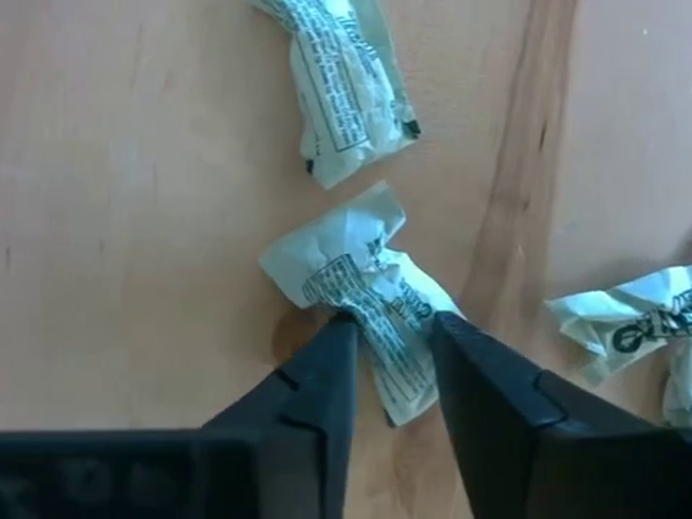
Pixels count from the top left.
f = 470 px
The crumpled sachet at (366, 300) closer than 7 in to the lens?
Yep
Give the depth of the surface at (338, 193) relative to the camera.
Roughly 10.4 cm from the viewpoint.
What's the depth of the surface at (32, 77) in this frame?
It's roughly 9.6 cm from the lens.
